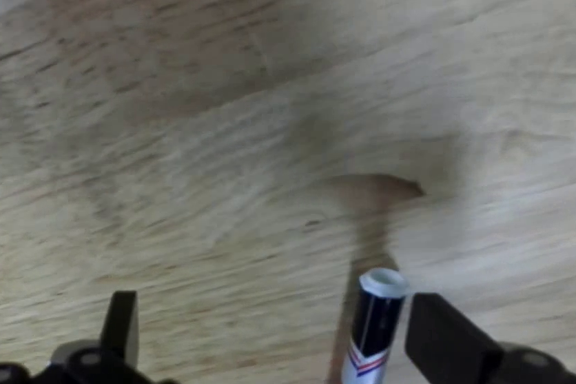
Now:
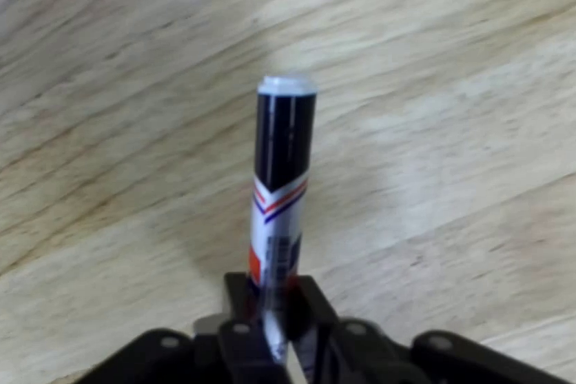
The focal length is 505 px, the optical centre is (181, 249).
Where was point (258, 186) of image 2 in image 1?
moved
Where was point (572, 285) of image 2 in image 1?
out of view
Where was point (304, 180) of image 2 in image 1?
moved
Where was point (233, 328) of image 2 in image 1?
on the gripper
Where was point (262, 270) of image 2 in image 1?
moved
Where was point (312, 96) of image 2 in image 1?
moved
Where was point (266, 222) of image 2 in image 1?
moved
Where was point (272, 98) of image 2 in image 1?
moved
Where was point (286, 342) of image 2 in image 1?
moved
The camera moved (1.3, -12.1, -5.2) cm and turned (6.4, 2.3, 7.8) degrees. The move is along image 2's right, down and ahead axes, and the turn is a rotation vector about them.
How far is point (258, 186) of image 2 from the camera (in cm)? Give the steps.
Match in image 1: it moved, so can't triangulate
Depth by eye ≈ 14.2 cm
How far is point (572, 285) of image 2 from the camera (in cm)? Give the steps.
Match in image 1: out of view, so can't triangulate
Depth by eye ≈ 18.6 cm
